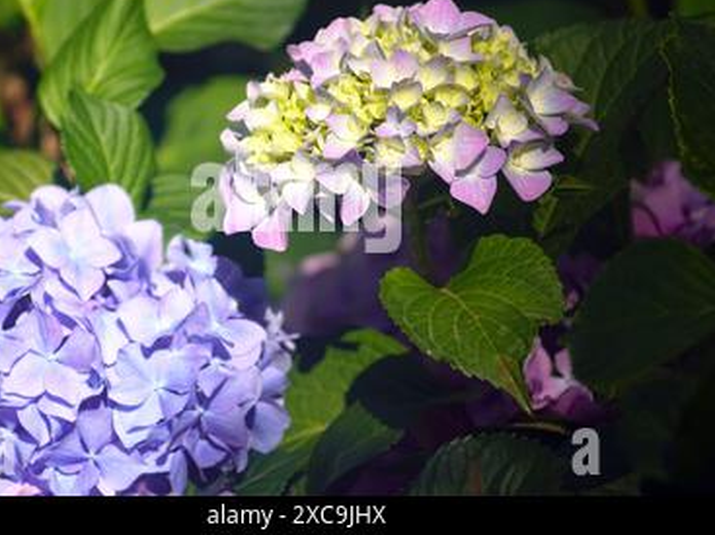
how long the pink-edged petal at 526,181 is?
1.8 centimetres.
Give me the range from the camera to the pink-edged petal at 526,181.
68.8 centimetres.
